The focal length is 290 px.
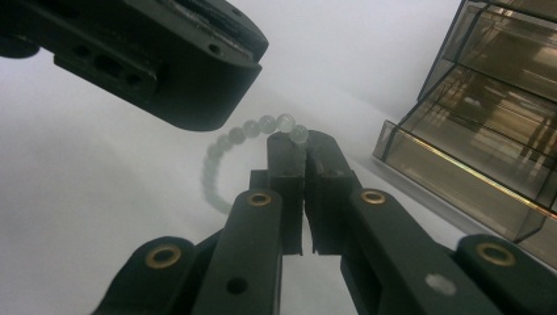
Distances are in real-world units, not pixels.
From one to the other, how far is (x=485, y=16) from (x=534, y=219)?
99mm

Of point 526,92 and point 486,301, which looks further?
point 526,92

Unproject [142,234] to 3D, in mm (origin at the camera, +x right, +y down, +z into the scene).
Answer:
(-71, 40, 148)

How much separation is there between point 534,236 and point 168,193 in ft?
0.589

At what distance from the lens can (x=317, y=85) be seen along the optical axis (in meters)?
0.214

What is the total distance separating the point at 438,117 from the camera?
0.187 meters

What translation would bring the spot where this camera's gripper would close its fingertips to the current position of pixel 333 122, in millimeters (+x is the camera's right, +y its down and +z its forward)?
(28, -30, 79)

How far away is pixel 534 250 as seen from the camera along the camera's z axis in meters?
0.129

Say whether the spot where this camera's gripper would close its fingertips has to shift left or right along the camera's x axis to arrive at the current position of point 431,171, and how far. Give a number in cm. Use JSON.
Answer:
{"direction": "right", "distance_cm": 6.9}

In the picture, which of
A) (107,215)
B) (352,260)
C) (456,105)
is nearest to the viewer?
(352,260)

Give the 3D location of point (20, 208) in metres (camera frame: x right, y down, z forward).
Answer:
(-0.144, 0.029, 0.159)

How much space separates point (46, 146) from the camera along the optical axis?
186 millimetres

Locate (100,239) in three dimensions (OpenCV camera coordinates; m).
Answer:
(-0.092, 0.043, 0.147)

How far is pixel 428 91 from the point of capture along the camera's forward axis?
0.176 metres

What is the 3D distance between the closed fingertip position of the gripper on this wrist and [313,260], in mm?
51

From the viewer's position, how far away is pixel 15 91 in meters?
0.221

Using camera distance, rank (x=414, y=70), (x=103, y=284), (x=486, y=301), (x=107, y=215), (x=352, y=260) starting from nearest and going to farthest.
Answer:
1. (x=486, y=301)
2. (x=352, y=260)
3. (x=103, y=284)
4. (x=107, y=215)
5. (x=414, y=70)

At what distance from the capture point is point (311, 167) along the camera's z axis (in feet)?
0.288

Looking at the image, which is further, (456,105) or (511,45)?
(456,105)

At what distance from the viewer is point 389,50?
23.9 centimetres

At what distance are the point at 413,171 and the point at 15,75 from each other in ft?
1.014

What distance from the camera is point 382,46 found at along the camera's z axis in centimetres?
24.3

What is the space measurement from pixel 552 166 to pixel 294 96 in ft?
0.521

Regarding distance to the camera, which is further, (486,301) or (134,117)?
(134,117)

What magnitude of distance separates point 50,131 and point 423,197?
0.242m

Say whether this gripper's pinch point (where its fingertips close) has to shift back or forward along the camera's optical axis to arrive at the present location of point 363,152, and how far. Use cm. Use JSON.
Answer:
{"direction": "forward", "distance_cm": 6.3}

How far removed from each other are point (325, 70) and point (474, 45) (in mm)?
101
